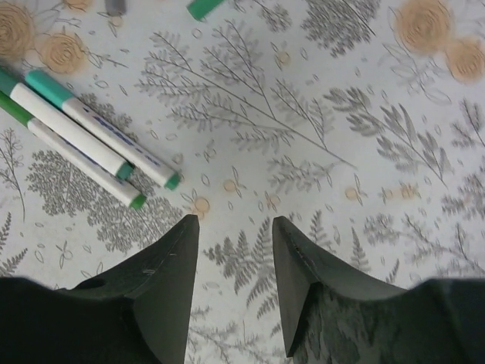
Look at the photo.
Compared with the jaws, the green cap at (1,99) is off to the left.
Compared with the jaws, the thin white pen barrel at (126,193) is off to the left.
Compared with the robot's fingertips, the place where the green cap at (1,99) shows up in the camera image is higher.
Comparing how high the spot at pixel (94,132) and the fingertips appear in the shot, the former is higher.
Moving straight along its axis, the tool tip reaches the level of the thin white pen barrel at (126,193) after 5.8cm.
